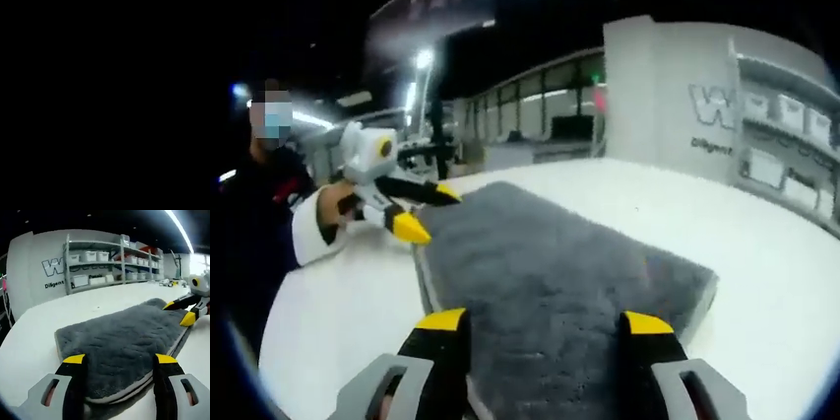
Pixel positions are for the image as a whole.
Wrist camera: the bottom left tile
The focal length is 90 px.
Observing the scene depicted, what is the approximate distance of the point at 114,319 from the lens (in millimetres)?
191

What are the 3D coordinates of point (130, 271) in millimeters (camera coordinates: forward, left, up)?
(3297, -951, 1733)

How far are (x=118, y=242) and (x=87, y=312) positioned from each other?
292.8cm

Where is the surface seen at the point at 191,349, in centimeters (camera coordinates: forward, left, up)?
(11.0, -16.4, -7.0)

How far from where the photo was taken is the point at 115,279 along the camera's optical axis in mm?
3023

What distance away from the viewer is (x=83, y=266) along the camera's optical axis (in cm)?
237.7

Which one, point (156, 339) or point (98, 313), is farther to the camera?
point (98, 313)

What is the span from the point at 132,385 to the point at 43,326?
0.332m

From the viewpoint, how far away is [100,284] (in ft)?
7.702

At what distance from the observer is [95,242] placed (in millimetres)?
1731

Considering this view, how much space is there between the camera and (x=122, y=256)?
7.113ft

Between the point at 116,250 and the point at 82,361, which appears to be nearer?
the point at 82,361

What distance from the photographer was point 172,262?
368.1cm

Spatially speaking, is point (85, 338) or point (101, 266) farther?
point (101, 266)

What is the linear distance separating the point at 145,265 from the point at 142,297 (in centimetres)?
322.1

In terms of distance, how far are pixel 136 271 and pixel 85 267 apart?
2.206 meters

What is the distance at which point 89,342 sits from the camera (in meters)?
0.135
